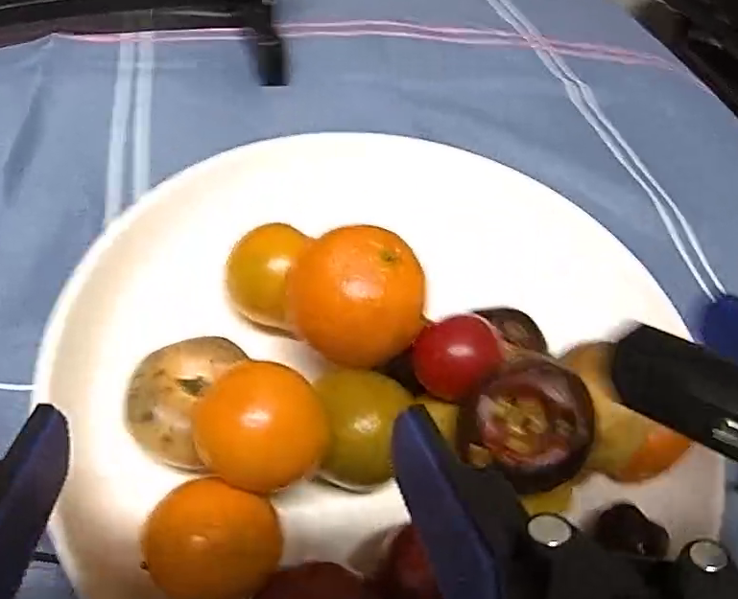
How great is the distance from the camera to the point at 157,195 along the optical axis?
0.215 metres

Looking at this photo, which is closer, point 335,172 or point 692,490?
point 692,490

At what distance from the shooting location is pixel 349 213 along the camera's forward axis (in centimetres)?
26.2

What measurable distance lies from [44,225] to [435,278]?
17.5 cm

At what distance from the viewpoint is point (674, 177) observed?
35.5 cm

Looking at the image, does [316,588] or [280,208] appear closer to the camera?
[316,588]

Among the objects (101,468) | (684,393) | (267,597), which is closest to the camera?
(684,393)

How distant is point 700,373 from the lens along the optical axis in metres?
0.107

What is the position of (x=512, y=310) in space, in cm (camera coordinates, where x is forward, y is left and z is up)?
(22.1, -5.5, -0.4)

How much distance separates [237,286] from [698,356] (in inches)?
6.01

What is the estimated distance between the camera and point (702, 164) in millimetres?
376

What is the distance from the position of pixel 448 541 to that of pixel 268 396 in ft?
0.215

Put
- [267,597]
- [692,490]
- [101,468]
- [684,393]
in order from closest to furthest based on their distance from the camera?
[684,393], [267,597], [101,468], [692,490]

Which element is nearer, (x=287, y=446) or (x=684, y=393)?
(x=684, y=393)

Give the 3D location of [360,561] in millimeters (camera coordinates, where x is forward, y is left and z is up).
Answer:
(178, -1, -84)

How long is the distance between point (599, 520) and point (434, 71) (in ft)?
0.979

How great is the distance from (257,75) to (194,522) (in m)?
0.296

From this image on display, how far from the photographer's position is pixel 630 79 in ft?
1.407

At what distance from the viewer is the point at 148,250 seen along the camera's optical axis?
0.686 feet

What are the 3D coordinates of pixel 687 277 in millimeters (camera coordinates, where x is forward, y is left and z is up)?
(299, -182, 9)

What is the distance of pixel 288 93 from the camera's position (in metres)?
0.345

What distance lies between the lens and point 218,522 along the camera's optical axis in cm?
14.1

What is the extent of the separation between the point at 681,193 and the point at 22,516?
38.8cm
